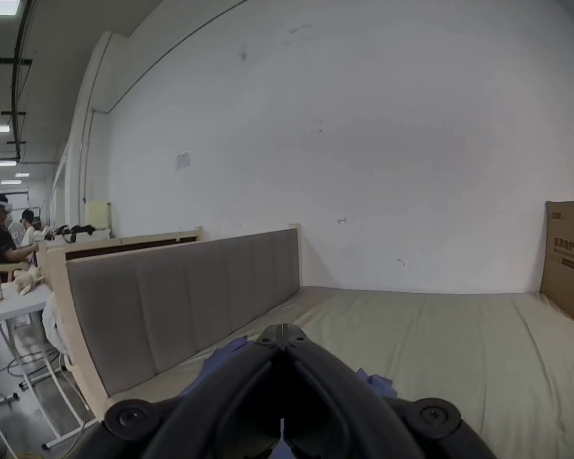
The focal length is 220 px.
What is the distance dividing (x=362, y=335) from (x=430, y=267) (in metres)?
0.626

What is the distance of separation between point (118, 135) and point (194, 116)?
2152 mm

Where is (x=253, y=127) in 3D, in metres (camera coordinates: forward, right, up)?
(1.473, -0.239, 0.737)

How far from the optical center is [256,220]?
151.2 centimetres

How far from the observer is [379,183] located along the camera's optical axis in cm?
112.5

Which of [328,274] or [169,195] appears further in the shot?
[169,195]

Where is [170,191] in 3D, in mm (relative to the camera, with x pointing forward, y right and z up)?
(1977, -1152, 381)

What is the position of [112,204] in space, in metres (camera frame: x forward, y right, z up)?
(2.827, -2.806, 0.431)

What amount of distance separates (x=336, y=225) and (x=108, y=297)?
1131 mm

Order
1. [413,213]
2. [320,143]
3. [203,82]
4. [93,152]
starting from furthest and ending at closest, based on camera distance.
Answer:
[93,152]
[203,82]
[320,143]
[413,213]

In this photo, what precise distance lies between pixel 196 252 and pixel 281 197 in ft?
2.791

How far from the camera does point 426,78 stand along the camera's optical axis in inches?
36.15

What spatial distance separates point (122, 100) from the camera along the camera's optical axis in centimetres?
268.9

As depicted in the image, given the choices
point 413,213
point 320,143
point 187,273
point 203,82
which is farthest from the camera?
point 203,82

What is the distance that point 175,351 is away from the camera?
0.536 meters

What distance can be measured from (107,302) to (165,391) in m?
0.271

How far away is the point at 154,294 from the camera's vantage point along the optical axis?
50.5 cm

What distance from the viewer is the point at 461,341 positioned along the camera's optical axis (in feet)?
1.720

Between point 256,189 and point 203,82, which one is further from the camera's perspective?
point 203,82

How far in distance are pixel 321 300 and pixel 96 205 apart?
3.628 meters

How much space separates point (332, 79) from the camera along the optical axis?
46.47 inches

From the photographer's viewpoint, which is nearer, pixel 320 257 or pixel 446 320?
pixel 446 320

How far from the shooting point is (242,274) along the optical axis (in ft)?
2.736
